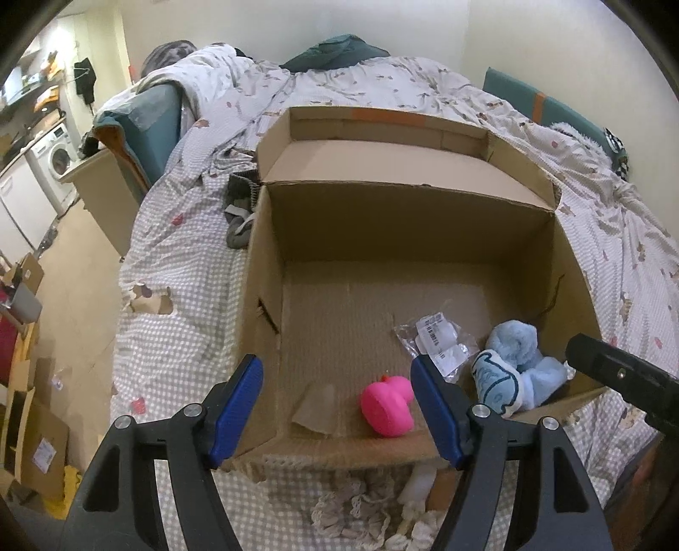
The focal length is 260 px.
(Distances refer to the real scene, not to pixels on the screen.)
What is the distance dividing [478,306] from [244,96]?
0.808m

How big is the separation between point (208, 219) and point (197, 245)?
50 millimetres

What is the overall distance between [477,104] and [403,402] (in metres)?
1.151

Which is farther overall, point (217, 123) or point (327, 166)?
point (217, 123)

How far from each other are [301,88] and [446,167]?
917 mm

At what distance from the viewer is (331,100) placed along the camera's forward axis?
28.02 inches

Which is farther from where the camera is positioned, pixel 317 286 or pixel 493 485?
pixel 317 286

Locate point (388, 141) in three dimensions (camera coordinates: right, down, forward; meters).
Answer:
(0.070, -0.200, 0.311)

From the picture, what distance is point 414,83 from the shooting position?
0.865 meters

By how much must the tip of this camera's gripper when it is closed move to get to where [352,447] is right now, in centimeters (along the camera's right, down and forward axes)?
(1.0, 6.9, 1.7)

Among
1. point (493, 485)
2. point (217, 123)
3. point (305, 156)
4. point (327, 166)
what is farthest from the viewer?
point (217, 123)

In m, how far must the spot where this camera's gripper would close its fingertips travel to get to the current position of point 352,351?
0.101

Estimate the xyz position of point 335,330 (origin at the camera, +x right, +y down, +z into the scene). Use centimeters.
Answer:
(-0.2, 3.9, 23.7)

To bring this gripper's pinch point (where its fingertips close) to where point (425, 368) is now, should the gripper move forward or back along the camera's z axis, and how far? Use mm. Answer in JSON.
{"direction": "back", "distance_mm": 28}

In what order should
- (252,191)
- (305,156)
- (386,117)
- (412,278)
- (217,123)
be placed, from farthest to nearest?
1. (217,123)
2. (252,191)
3. (386,117)
4. (412,278)
5. (305,156)

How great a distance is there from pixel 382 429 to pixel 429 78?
1409 millimetres

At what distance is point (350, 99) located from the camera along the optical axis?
2.370ft

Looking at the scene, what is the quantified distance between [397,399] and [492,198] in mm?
183

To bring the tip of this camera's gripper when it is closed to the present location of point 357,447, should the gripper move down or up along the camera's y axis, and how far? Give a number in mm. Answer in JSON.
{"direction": "down", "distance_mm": 67}

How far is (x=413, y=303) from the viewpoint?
0.252 meters

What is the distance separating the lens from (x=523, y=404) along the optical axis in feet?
0.553

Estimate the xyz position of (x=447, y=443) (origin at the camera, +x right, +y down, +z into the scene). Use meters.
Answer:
(0.036, 0.050, 0.069)

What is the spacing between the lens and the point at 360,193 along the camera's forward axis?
19.0 cm

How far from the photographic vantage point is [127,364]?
0.728 feet

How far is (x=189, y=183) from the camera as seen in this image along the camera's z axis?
1.186 feet

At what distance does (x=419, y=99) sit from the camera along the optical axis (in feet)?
2.567
